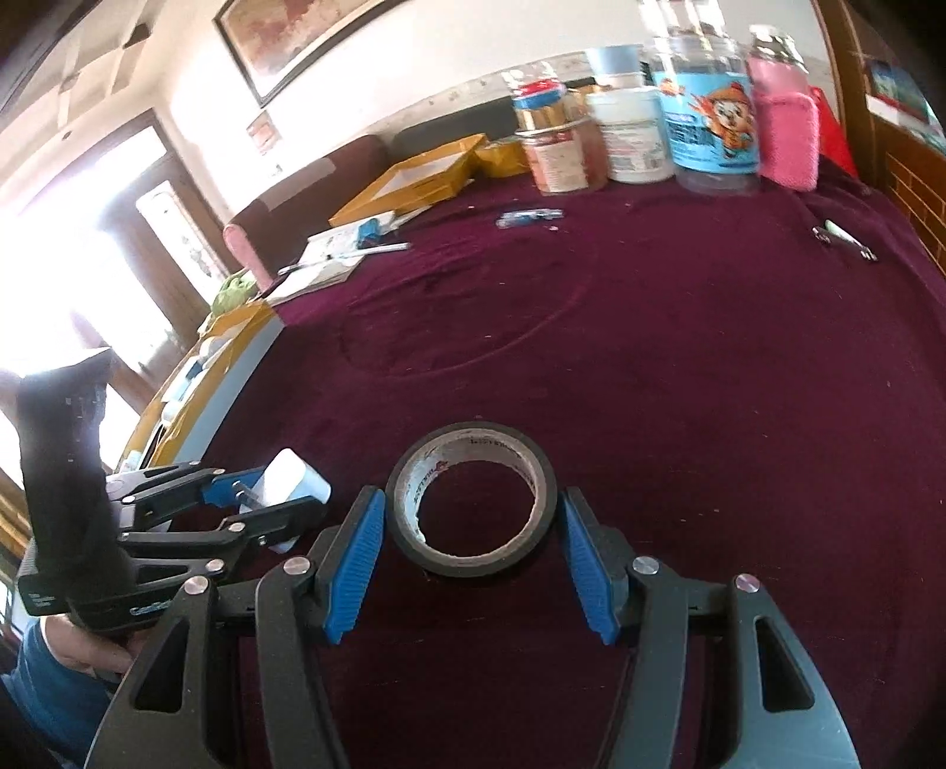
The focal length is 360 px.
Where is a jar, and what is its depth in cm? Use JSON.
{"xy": [566, 156], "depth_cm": 30.2}
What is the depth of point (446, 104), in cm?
132.6
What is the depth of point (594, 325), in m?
0.20
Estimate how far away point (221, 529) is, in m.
0.12
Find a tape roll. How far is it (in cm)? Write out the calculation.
Pixel: (467, 442)
Opposite edges: (387, 505), (556, 493)
Apparent span = √((556 - 387)² + (505 - 493)²) = 169 px
True span ≈ 5.5 cm
Distance from the camera = focal length × true span / apparent span = 360 × 5.5 / 169 = 11.7 cm
